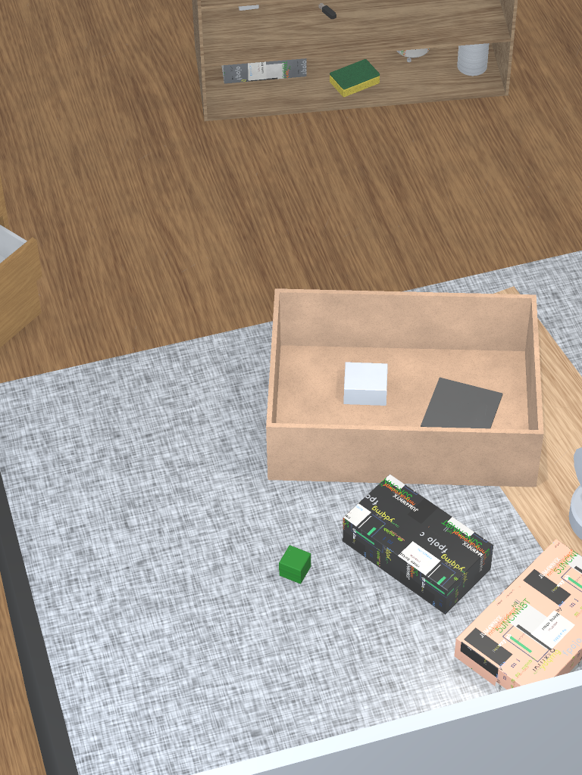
Which of the spot at pixel (284, 277) or the box at (417, 543) is the shorter distance from the camera? the box at (417, 543)
What's the depth of the block at (295, 564) in this frame? 2.65 m
What's the camera depth reading for the spot at pixel (54, 717)? 2.33 m
I need the actual distance from the tile at (461, 406) to the block at (295, 564), not the on-screen one. 0.38 m
camera distance: the spot at pixel (284, 426) less than the spot at pixel (205, 150)? yes
